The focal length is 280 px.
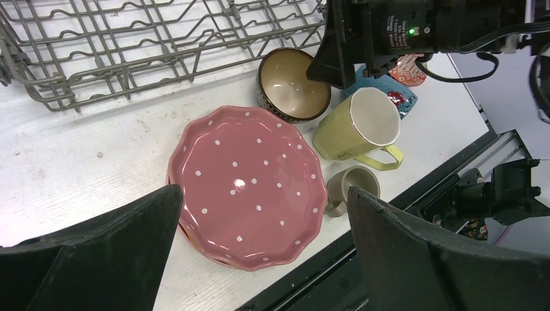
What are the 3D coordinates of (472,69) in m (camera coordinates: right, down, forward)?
(0.492, -0.223, 0.686)

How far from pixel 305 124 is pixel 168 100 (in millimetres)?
207

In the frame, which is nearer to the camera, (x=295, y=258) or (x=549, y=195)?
(x=295, y=258)

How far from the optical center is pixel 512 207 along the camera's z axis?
41.9 centimetres

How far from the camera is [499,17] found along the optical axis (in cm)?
21.3

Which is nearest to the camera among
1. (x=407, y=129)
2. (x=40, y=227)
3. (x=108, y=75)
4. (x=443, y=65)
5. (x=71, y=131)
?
(x=40, y=227)

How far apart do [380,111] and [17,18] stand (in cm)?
46.1

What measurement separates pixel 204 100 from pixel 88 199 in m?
0.189

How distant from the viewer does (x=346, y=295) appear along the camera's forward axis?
404 millimetres

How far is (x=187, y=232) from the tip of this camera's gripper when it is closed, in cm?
16.9

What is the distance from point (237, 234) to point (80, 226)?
0.775ft

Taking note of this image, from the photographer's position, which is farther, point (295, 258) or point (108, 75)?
point (108, 75)

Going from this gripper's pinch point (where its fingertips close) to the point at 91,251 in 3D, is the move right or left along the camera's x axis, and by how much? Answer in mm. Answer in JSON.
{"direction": "left", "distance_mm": 45}

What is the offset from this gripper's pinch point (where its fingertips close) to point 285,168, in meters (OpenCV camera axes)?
(0.021, -0.005, 0.211)

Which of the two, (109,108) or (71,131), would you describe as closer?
(71,131)

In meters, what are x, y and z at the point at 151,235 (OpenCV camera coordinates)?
(-0.050, 0.031, 0.114)

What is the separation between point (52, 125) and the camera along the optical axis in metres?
0.317

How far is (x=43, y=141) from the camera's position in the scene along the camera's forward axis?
12.20 inches

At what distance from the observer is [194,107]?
1.272 feet

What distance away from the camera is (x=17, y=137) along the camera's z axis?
302 millimetres

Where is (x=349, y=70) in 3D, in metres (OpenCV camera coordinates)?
(0.084, -0.099, 0.312)

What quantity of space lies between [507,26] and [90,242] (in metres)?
0.295

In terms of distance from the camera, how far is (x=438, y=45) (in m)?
0.254

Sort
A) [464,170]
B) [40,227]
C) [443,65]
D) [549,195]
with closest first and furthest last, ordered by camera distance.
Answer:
1. [40,227]
2. [549,195]
3. [464,170]
4. [443,65]

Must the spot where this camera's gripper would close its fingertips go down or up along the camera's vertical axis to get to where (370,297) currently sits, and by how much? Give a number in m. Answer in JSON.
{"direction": "down", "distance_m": 0.040}

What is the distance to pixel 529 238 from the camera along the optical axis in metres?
0.598

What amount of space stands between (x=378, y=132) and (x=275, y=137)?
0.139m
